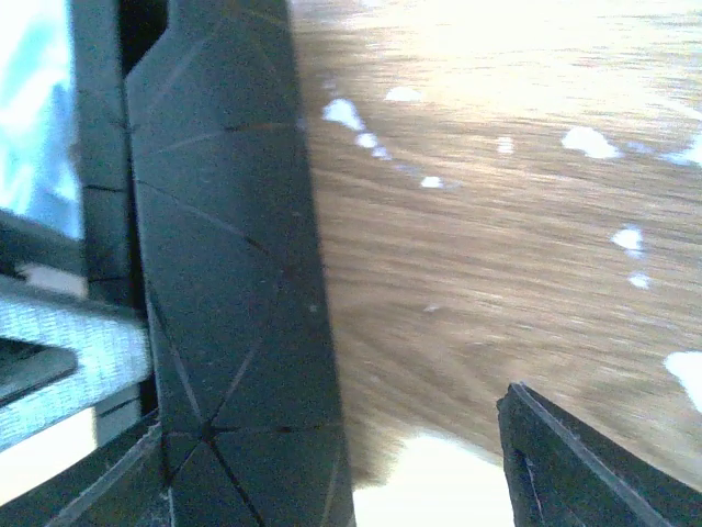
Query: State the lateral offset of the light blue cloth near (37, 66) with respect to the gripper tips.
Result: left: 12.7cm
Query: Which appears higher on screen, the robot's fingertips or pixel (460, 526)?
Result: the robot's fingertips
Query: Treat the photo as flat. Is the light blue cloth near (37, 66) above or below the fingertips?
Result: above
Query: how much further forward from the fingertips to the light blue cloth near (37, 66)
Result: around 11.7cm
